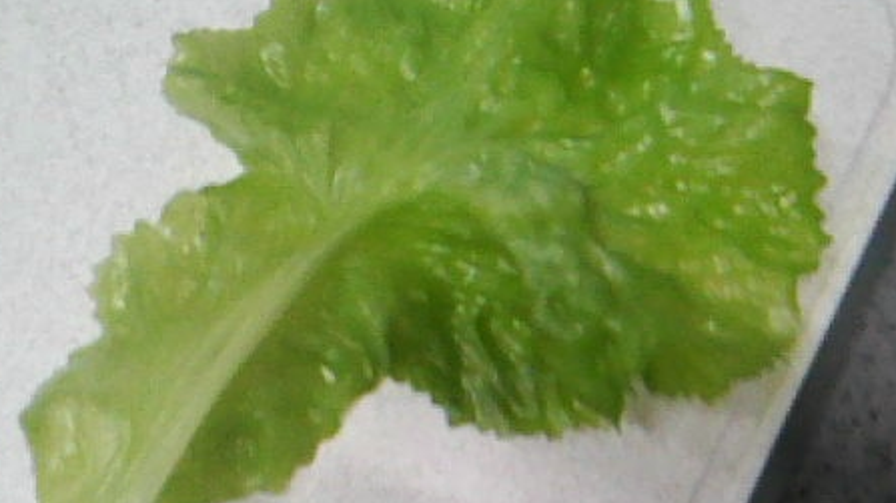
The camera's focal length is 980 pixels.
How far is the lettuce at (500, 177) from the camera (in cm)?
18.4
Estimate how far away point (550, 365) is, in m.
0.186
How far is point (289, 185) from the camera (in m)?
0.186
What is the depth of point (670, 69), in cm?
19.9
